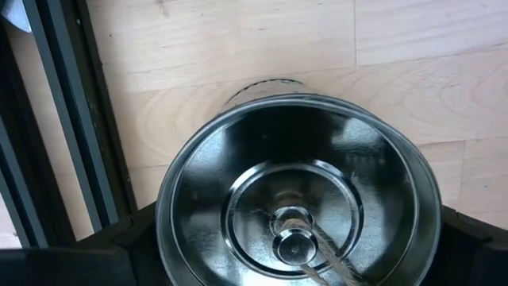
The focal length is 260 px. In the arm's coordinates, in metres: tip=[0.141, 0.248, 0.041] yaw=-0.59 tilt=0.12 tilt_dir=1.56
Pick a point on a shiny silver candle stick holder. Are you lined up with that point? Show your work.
Shiny silver candle stick holder: at (298, 191)
Spot straight below the gripper: (279, 190)
Offset right in the image ≈ 0.005 m
Offset up in the image ≈ 0.016 m
Image right, in the arm's axes = (cos(yaw), sin(yaw)) = (cos(-0.59), sin(-0.59)) = (0.831, -0.556)
Image up, in the arm's axes = (-sin(yaw), cos(yaw)) = (0.556, 0.831)
Move = offset right * image right + offset up * image up = 0.005 * (0.831, -0.556) + 0.016 * (0.556, 0.831) = (0.013, 0.011) m
Goal = tip + move = (0.141, 0.248) + (0.013, 0.011) = (0.154, 0.259) m
Distance to move = sqrt(0.013^2 + 0.011^2) = 0.017 m
Lined up (within 0.02 m)? 0.017 < 0.02, so yes
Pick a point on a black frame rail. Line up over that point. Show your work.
Black frame rail: at (64, 119)
Spot straight below the gripper: (279, 190)
Offset right in the image ≈ -0.117 m
Offset up in the image ≈ 0.025 m
Image right, in the arm's axes = (cos(yaw), sin(yaw)) = (cos(-0.59), sin(-0.59)) = (0.831, -0.556)
Image up, in the arm's axes = (-sin(yaw), cos(yaw)) = (0.556, 0.831)
Move = offset right * image right + offset up * image up = -0.117 * (0.831, -0.556) + 0.025 * (0.556, 0.831) = (-0.083, 0.086) m
Goal = tip + move = (0.141, 0.248) + (-0.083, 0.086) = (0.058, 0.334) m
Distance to move = sqrt((-0.083)^2 + 0.086^2) = 0.120 m
Lined up before the move (within 0.02 m)? 0.120 >= 0.02, so no
